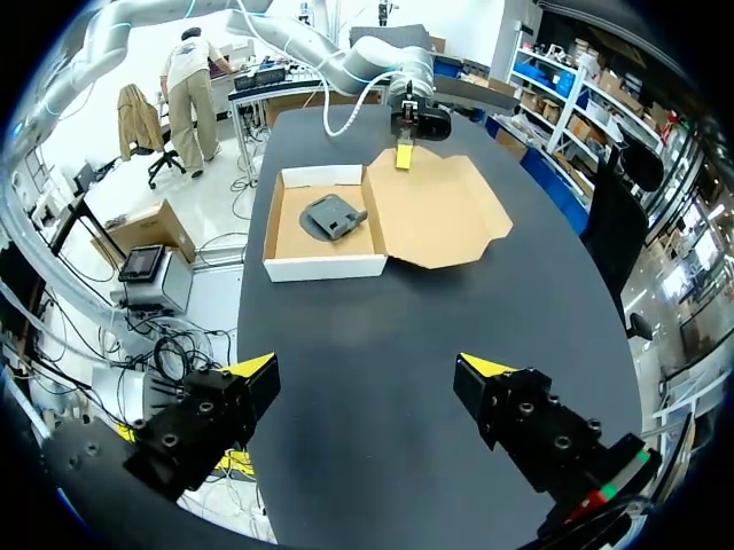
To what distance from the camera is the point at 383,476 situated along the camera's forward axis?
0.582ft

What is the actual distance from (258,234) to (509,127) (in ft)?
10.09

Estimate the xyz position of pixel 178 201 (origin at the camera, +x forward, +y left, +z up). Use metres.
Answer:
(1.463, 1.583, 0.616)

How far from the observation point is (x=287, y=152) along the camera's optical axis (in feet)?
1.51

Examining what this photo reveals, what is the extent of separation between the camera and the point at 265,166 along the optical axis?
1.401ft

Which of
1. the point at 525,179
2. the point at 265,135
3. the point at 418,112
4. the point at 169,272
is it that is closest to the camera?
the point at 418,112

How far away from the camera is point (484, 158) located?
0.54 meters

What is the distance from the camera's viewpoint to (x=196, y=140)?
5.235 ft

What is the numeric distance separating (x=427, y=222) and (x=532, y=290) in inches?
7.97

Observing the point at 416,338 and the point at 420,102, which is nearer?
the point at 416,338

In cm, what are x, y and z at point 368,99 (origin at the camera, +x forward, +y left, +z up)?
(128.2, 0.6, 116.2)

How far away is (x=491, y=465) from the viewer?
0.18m

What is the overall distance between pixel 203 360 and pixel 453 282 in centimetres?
98.3

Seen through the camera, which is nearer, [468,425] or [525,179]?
[468,425]

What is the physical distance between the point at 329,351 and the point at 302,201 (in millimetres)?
247

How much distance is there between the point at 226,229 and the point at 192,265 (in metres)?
0.33

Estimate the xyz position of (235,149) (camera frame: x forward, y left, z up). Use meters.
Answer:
(1.902, 1.338, 1.259)

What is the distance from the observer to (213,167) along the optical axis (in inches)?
67.81

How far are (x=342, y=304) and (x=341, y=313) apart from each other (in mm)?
12

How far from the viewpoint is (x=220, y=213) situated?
1.39 meters

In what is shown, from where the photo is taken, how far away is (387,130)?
56.3 cm

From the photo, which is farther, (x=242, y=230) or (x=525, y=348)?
(x=242, y=230)

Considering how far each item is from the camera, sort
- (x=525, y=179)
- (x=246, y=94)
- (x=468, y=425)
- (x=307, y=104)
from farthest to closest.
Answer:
(x=307, y=104)
(x=246, y=94)
(x=525, y=179)
(x=468, y=425)
